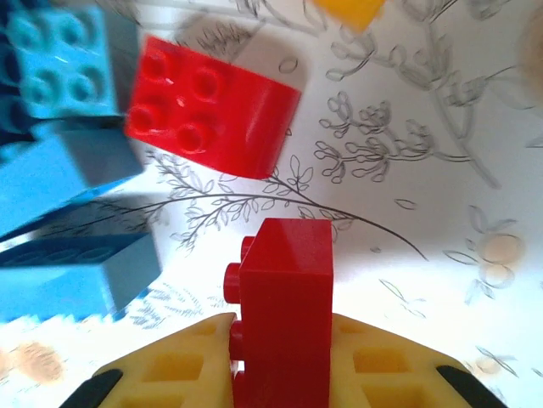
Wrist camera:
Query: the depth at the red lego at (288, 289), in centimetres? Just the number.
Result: 6.4
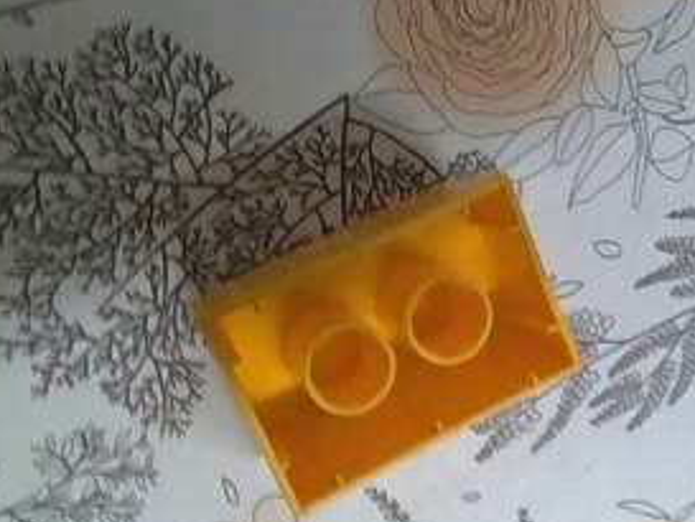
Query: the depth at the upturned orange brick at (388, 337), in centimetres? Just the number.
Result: 14.4
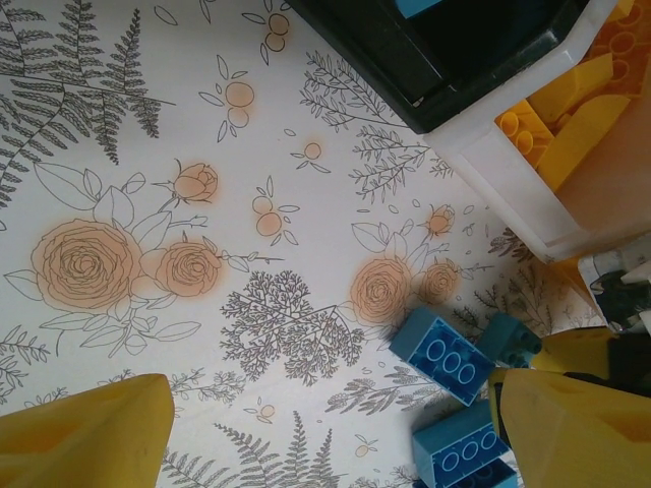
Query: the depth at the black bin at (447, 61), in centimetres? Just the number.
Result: 16.6
